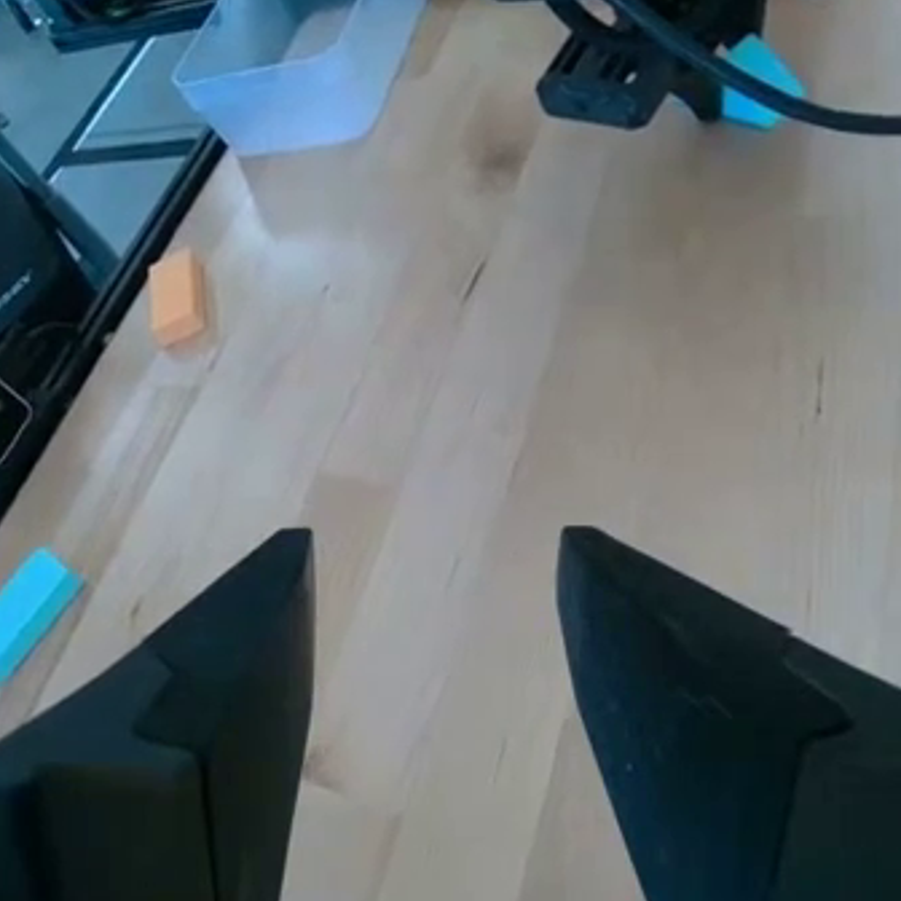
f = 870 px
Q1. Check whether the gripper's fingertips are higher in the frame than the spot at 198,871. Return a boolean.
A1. True.

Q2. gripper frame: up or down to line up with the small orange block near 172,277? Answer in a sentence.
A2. For pointing at the small orange block near 172,277, the required vertical shift in the gripper frame is down.

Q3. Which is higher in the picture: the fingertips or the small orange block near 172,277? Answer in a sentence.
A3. The small orange block near 172,277 is higher in the picture.

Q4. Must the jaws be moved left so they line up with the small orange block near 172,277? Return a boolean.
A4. true

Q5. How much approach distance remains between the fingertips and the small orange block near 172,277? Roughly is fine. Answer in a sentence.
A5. Depth-wise, along the approach, the small orange block near 172,277 lies in front of the fingers by 43 centimetres.

